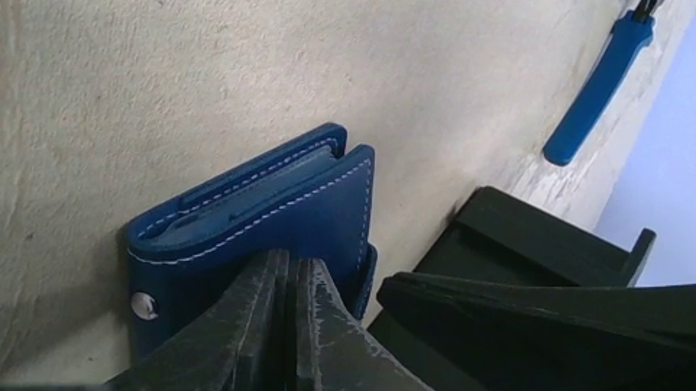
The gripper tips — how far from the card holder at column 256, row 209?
1.8 cm

